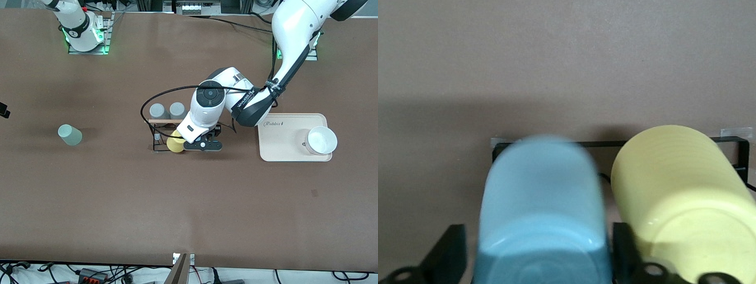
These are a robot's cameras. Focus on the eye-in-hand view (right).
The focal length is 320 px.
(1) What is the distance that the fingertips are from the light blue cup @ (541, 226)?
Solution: Around 0.04 m, I'd say.
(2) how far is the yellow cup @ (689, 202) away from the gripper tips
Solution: Estimated at 0.08 m.
